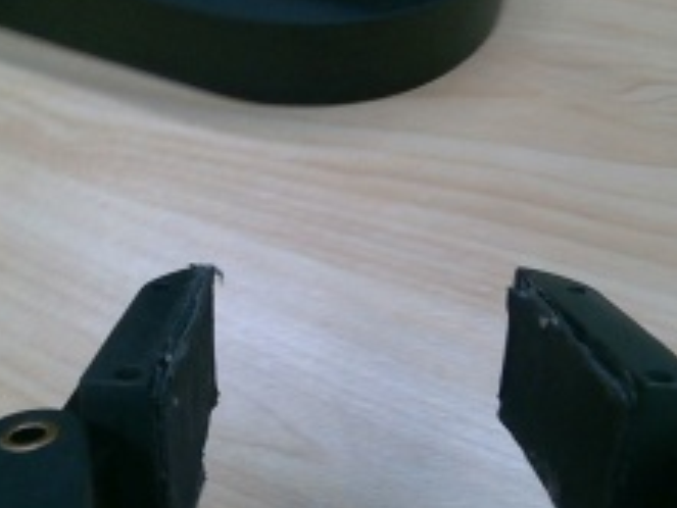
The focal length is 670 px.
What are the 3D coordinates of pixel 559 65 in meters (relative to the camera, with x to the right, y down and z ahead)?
(0.073, -0.062, 0.229)

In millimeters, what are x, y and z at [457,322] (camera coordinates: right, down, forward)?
(29, 17, 166)

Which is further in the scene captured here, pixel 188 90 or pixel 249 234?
pixel 188 90

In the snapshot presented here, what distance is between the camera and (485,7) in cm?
21.7

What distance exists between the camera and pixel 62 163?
0.630ft

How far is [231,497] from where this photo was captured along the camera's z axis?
0.447 feet

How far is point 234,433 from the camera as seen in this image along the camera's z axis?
14.5 cm

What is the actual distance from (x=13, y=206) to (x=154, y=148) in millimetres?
43

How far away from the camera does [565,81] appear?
0.736 feet

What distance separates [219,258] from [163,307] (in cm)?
8.5

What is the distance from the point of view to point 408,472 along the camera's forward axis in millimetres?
142

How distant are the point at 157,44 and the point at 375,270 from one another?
9.9 cm

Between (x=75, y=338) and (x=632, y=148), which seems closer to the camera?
(x=75, y=338)

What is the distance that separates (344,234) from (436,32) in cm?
7.1

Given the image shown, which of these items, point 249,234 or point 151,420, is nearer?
point 151,420

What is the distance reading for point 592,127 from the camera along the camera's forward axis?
211 millimetres

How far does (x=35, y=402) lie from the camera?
0.147 m
